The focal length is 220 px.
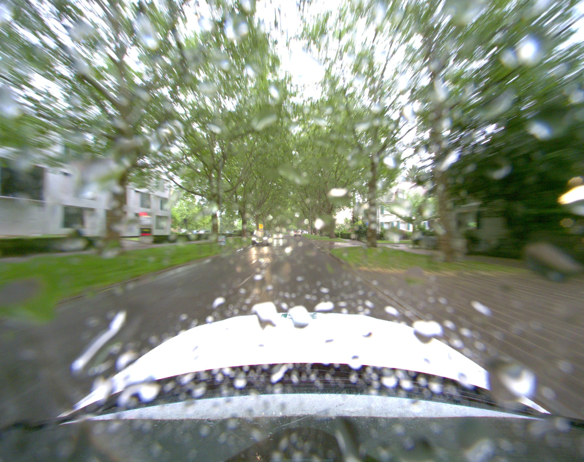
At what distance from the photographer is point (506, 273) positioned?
7.26 metres

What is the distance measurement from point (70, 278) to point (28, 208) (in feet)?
73.5

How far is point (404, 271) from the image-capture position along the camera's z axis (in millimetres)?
7721

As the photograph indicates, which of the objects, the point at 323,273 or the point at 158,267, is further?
the point at 158,267

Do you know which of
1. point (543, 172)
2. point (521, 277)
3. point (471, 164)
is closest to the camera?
point (521, 277)

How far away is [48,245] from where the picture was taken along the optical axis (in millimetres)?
12752

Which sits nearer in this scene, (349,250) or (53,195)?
(349,250)

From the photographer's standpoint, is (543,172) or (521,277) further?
(543,172)

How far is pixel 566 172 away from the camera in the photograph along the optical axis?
1077 cm

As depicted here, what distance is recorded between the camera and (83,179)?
2525 cm

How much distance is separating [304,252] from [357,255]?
14.9ft

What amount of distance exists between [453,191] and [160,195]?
4314 cm

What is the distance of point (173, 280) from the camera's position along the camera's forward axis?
6937 millimetres

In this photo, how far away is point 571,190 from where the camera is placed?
900 cm

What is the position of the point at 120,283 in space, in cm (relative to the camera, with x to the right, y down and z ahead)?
(-521, 158, 648)

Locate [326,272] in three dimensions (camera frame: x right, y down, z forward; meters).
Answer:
(1.10, 1.52, 7.91)

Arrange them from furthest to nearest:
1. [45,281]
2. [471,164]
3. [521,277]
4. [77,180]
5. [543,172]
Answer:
1. [77,180]
2. [471,164]
3. [543,172]
4. [521,277]
5. [45,281]

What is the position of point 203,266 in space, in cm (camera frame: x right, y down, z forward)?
(-400, 159, 945)

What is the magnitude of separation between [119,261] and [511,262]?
17.4m

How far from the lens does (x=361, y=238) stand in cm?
3734

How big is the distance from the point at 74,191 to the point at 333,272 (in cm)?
3105

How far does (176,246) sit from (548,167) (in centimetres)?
2375

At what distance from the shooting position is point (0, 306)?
429cm
